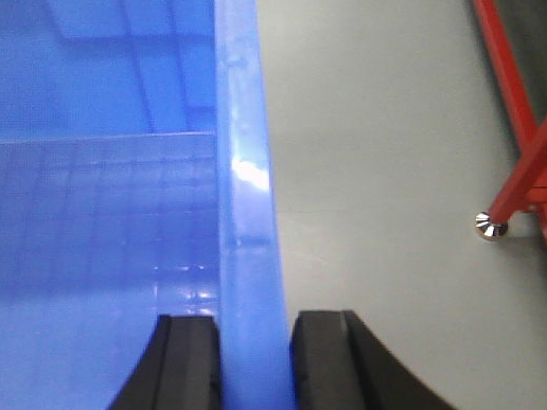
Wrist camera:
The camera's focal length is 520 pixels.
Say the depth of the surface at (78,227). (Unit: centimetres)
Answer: 30.6 centimetres.
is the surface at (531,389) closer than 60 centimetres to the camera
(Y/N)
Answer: N.
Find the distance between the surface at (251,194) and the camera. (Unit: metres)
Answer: 0.112 metres.
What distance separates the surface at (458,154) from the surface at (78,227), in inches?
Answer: 53.7 inches.
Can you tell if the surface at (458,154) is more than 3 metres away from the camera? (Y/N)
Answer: N.
